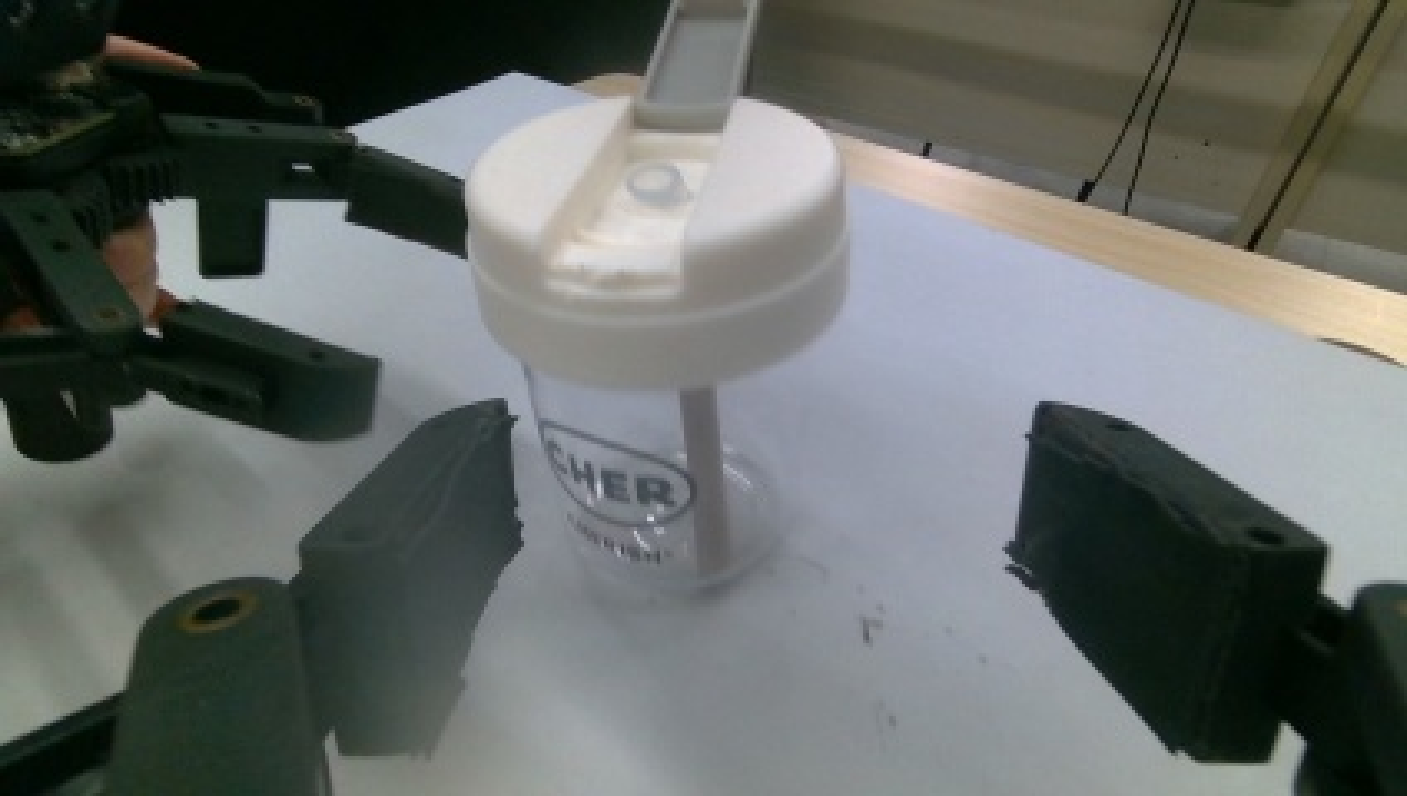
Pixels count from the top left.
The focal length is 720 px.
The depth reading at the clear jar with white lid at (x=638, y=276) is 4.9 in.
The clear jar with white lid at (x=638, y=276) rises 4.6 in from the work surface.
